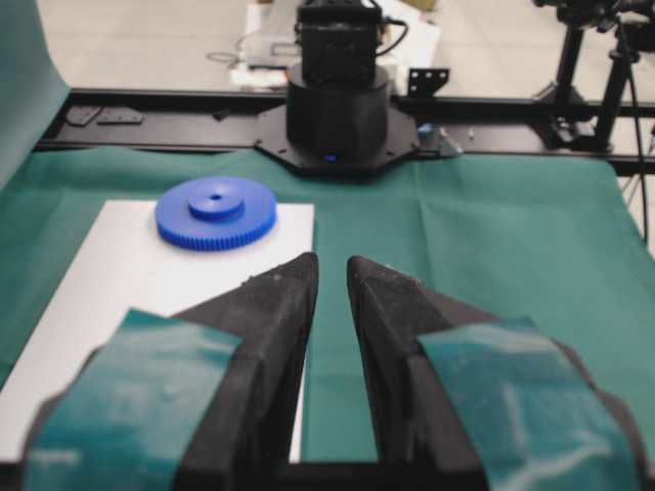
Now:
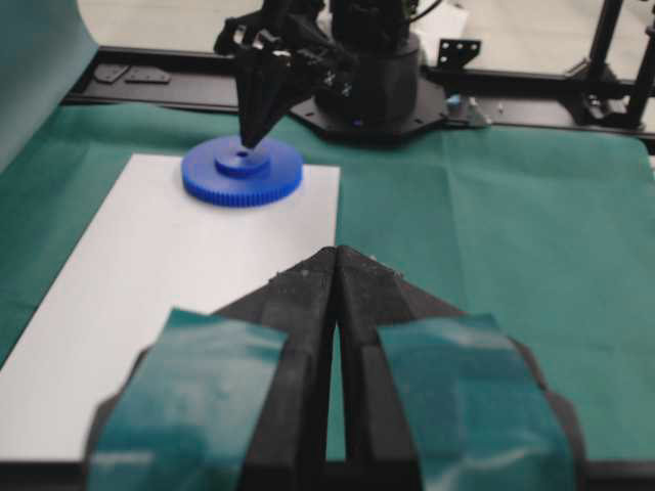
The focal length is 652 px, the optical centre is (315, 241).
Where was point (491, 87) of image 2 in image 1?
[462, 114]
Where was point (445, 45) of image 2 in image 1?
[414, 74]
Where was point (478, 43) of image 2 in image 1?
[447, 71]
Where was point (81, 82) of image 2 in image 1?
[53, 126]
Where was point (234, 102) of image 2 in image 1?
[208, 142]
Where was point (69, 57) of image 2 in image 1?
[40, 103]
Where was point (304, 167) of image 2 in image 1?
[278, 206]
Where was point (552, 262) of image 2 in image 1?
[526, 293]
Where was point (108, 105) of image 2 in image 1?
[81, 150]
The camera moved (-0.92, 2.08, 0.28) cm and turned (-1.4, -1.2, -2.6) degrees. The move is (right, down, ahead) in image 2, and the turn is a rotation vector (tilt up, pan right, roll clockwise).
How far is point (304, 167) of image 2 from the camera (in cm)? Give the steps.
Match in image 1: (278, 206)
Lens distortion: small
Without the rotation = (278, 206) rotated by (1.4, 1.2, 2.6) degrees = (294, 189)
Parallax in y = 189 - 167 = 22 px
Pixels from centre = 189 - 241 = -52 px
Depth = (focal length * move down - pixels from centre * move ahead) / parallax = (652 * 2.08 - (-52) * 0.28) / 22 = (1356.16 - (-14.56)) / 22 = 1370.72 / 22 = 62.3 cm
